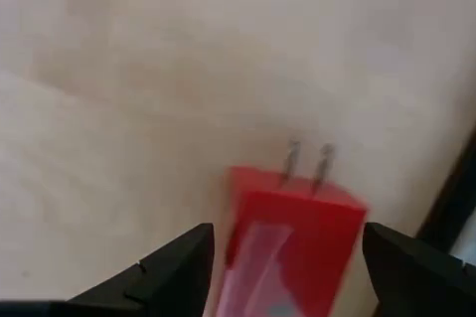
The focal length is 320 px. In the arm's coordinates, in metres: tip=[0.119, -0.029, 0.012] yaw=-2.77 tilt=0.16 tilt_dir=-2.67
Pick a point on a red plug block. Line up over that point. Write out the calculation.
Red plug block: pixel (300, 218)
Where the gripper would land: (287, 235)
Gap right in the image ≈ 0.004 m
Gap up in the image ≈ 0.008 m
Image right, in the arm's axes = (cos(yaw), sin(yaw)) = (cos(-2.77), sin(-2.77)) = (-0.932, -0.363)
Image up, in the arm's axes = (-sin(yaw), cos(yaw)) = (0.363, -0.932)
Move = gap right · image right + gap up · image up = 0.004 · (-0.932, -0.363) + 0.008 · (0.363, -0.932) = (-0.001, -0.009) m
New position = tip + move = (0.119, -0.029) + (-0.001, -0.009) = (0.118, -0.038) m
Length of the move = √((-0.001)² + (-0.009)²) = 0.009 m
Lined up before the move (within 0.02 m)? 0.009 < 0.02, so yes
